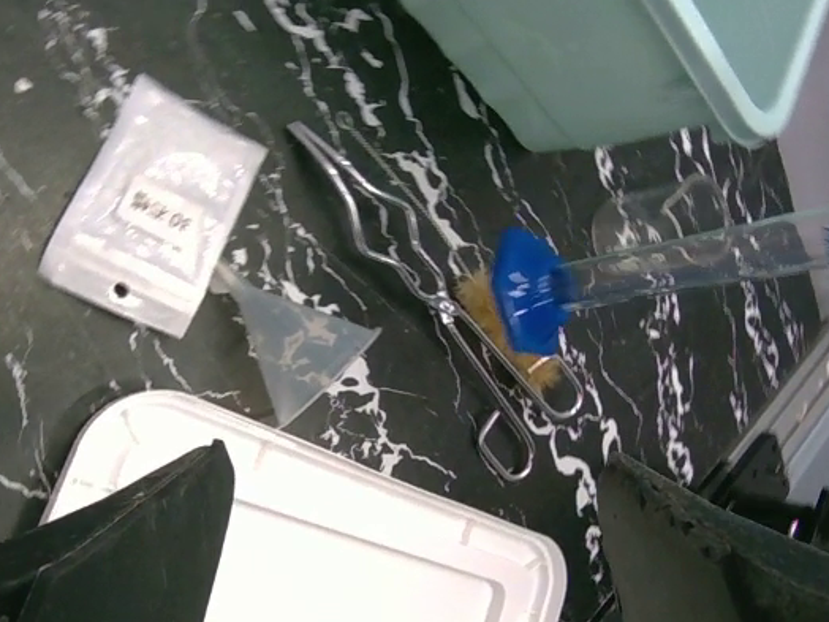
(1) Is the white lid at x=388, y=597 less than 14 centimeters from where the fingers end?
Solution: No.
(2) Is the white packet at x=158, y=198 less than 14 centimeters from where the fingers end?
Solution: No.
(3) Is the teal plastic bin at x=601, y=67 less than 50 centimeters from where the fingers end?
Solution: Yes.
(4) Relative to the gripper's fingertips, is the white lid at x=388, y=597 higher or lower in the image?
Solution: Lower.
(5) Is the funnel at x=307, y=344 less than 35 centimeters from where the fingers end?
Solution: Yes.
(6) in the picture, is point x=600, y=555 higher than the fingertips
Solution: No.
